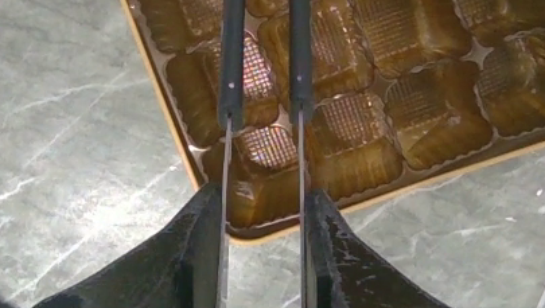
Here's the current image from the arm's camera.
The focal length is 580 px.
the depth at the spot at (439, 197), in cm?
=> 31.0 cm
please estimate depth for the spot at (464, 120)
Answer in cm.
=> 27.2 cm
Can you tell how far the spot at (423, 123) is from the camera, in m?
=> 0.289 m
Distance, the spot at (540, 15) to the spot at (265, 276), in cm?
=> 19.3 cm
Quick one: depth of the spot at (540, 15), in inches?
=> 10.1 in
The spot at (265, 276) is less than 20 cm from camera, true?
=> no
